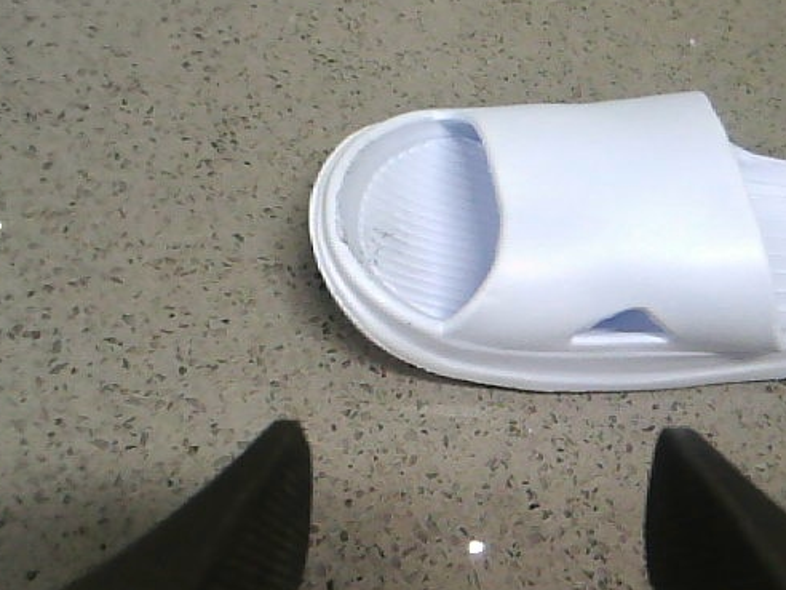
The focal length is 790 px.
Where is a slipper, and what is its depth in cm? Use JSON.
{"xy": [539, 247], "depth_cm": 21.3}
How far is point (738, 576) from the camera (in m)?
0.083
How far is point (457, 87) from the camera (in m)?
0.301
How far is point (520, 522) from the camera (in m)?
0.217
